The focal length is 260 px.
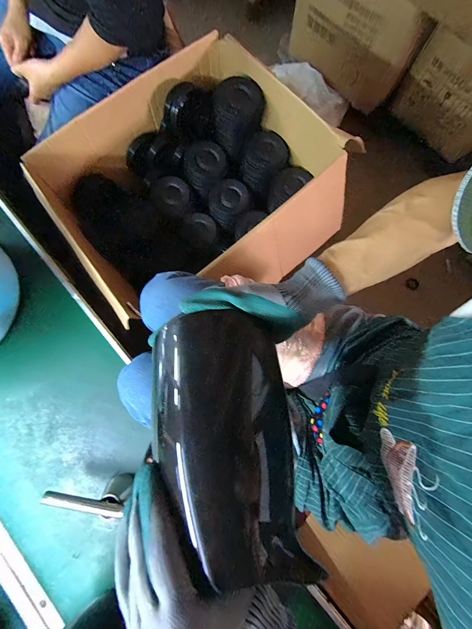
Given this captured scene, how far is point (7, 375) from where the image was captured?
510 millimetres

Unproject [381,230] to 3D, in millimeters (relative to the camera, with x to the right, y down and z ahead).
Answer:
(151, -87, 274)

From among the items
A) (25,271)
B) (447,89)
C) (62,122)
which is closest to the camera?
(25,271)

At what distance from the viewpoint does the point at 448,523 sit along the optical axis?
0.203 metres

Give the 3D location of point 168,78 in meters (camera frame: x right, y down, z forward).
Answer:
(-0.171, -0.602, 0.674)

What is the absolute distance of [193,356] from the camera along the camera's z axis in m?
0.257

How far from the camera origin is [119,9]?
1.944 ft

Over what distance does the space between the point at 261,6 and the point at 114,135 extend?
2001 millimetres

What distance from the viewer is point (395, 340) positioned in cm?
42.2

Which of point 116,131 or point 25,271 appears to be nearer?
point 25,271

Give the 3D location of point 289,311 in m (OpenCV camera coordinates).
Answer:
(0.050, -0.003, 0.248)

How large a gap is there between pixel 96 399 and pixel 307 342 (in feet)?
1.337

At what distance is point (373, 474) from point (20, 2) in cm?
124.6

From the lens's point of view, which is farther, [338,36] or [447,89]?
[338,36]

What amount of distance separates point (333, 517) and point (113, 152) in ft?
3.099

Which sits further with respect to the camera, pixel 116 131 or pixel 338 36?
pixel 338 36

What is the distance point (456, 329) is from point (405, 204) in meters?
0.137

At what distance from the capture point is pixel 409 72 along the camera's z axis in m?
1.183

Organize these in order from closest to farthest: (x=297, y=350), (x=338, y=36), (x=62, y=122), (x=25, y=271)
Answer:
(x=297, y=350) → (x=25, y=271) → (x=62, y=122) → (x=338, y=36)

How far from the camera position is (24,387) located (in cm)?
51.2

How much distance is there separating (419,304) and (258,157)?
1.859 feet

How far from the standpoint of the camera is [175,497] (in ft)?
0.614

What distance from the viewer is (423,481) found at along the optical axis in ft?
0.783
